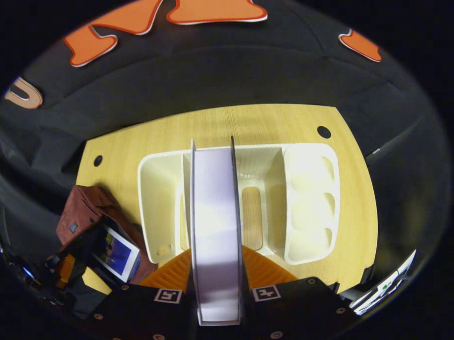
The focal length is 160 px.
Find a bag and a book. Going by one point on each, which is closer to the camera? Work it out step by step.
Bag: at (84, 210), depth ≈ 37.7 cm
Book: at (216, 233), depth ≈ 11.8 cm
Compare the depths: 11.8 < 37.7
Answer: book
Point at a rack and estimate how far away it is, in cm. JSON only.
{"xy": [310, 198], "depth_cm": 22.8}
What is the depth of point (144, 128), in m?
0.527
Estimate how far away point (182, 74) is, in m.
0.272
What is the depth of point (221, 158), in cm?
14.2
